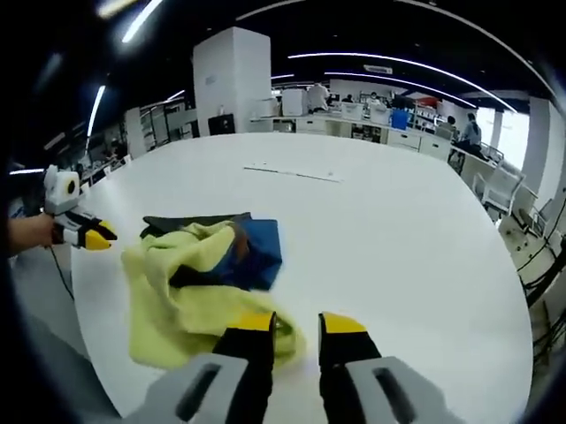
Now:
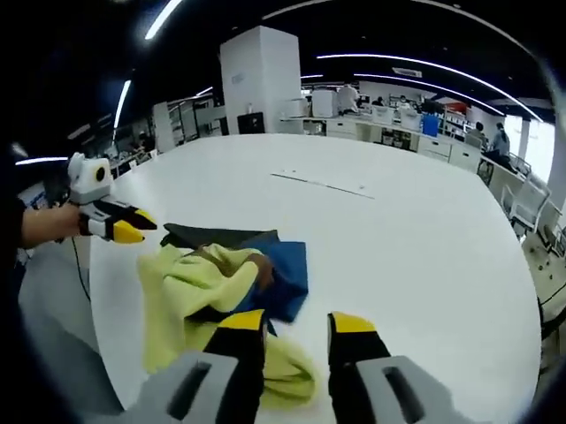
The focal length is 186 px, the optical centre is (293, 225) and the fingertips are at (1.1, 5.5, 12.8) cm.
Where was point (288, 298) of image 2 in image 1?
[262, 266]
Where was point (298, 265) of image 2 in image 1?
[271, 238]
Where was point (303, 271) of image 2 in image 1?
[276, 243]
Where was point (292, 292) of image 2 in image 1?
[265, 261]
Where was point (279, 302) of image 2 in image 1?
[255, 271]
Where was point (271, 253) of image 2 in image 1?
[245, 228]
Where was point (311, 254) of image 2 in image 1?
[284, 231]
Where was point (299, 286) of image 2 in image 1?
[272, 255]
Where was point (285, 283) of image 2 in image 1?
[259, 253]
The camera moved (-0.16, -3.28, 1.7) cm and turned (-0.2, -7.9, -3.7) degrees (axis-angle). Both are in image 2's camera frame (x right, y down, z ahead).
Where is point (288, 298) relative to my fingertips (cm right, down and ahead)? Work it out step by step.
Match in image 1: (262, 266)
Lens distortion: small
With the camera's turn undone = (262, 266) rotated by (0.2, 7.9, 3.7) degrees = (285, 264)
Disparity in y = 264 - 298 = -34 px
Pixels from centre = 264 - 225 = 39 px
Depth = (focal length × move down - pixels from centre × move ahead) / disparity = (186 × (-3.28) - 39 × 1.7) / (-34) = (-610.08 - 66.3) / (-34) = -676.38 / (-34) = 19.9 cm
Right of the camera ≈ -0.5 cm
Down from the camera ≈ 8.1 cm
Offset = (right, down, depth) - fingertips = (-0.5, 8.1, 19.9) - (1.1, 5.5, 12.8) = (-1.6, 2.6, 7.1) cm
Would closing now pinch that exact spot? no
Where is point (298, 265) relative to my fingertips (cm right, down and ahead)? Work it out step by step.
Match in image 1: (271, 238)
Lens distortion: small
With the camera's turn undone = (271, 238) rotated by (0.2, 7.9, 3.7) degrees = (296, 237)
Disparity in y = 237 - 265 = -28 px
Pixels from centre = 237 - 225 = 12 px
Depth = (focal length × move down - pixels from centre × move ahead) / disparity = (186 × (-3.28) - 12 × 1.7) / (-28) = (-610.08 - 20.4) / (-28) = -630.48 / (-28) = 22.5 cm
Right of the camera = (x - centre x) × depth / focal length = (298 - 293) × 22.5 / 186 = 0.6 cm
Down from the camera = (y - centre y) × depth / focal length = (265 - 225) × 22.5 / 186 = 4.8 cm
Offset = (right, down, depth) - fingertips = (0.6, 4.8, 22.5) - (1.1, 5.5, 12.8) = (-0.5, -0.7, 9.7) cm
Would closing now pinch that exact spot? no
